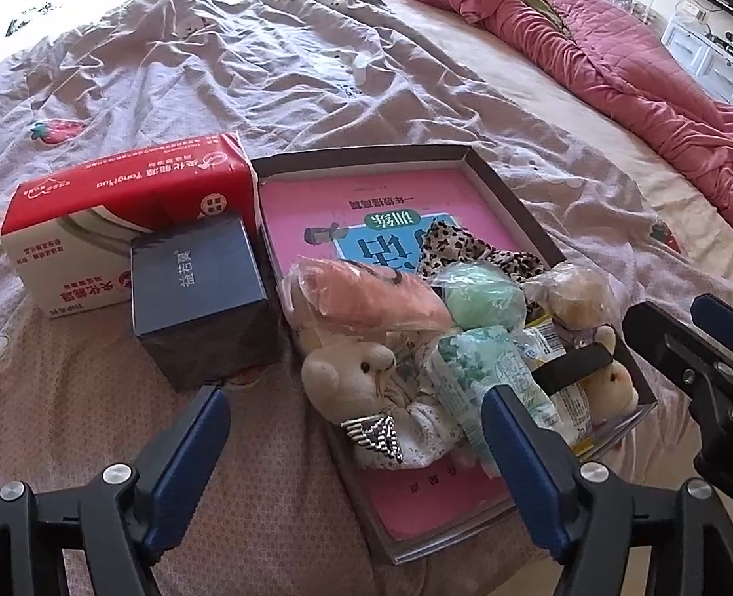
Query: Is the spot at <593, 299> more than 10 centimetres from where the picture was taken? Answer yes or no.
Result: Yes
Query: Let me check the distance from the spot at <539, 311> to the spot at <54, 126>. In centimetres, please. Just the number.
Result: 56.0
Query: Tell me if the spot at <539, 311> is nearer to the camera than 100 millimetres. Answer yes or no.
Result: No
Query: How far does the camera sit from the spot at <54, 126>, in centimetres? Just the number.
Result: 35.4
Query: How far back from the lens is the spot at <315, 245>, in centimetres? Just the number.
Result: 30.3
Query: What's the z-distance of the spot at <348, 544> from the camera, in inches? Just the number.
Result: 7.5
